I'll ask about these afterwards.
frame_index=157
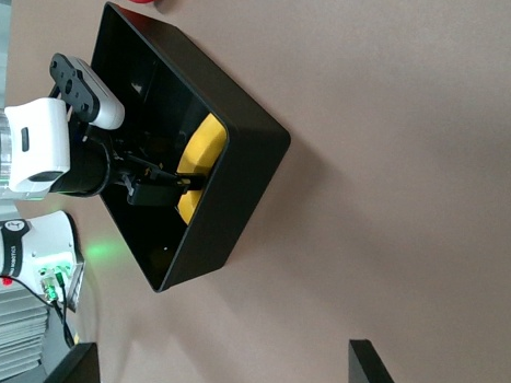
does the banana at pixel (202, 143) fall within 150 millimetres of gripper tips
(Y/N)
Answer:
N
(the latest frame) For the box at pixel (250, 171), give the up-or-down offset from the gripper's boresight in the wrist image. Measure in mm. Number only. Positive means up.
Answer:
+50
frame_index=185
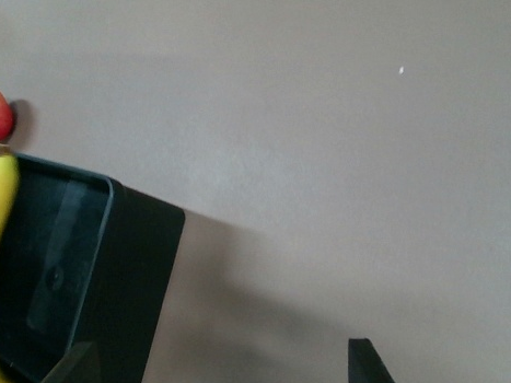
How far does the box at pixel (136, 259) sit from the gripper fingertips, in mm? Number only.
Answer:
189
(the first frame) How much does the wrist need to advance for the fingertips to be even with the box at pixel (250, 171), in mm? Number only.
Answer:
303
